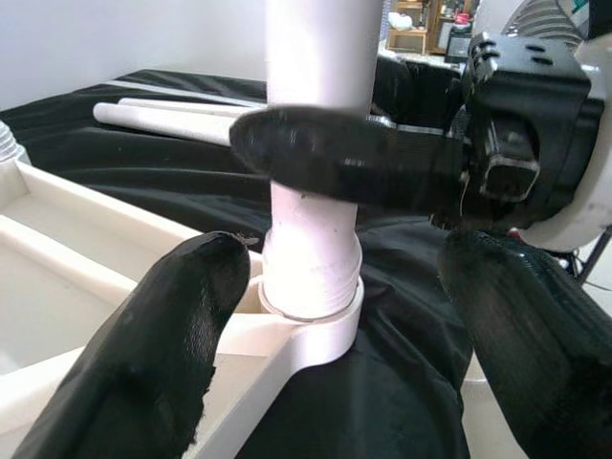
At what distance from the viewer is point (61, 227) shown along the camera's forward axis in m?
0.25

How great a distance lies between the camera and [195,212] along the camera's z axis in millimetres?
281

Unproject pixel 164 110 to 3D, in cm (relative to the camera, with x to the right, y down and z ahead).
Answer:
(-15.6, -12.9, 42.3)

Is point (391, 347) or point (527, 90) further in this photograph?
point (391, 347)

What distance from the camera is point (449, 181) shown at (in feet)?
0.34

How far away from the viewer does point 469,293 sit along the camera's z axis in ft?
0.28

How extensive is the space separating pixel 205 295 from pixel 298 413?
0.412ft

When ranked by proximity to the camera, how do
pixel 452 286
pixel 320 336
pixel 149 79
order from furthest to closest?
pixel 149 79
pixel 320 336
pixel 452 286

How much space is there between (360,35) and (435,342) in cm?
16.2

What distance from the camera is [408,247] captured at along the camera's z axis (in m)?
0.27

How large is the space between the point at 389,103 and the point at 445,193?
0.229 feet

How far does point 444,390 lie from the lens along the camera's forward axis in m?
0.19

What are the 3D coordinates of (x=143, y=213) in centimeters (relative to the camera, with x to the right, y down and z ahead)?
(-10.1, -0.9, 23.7)

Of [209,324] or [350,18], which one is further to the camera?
[350,18]

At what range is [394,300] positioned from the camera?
0.23 metres

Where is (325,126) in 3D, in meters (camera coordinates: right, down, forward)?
(0.005, -0.028, 0.107)

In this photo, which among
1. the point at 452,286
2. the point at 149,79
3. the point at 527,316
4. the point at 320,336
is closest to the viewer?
the point at 527,316

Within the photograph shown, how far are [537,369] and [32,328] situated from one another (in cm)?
21.2

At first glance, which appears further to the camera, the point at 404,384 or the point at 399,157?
the point at 404,384

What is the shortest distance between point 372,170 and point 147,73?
66.0cm

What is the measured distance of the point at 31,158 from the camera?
367mm

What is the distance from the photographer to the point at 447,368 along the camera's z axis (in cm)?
19.9

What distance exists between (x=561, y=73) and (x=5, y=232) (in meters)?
0.29
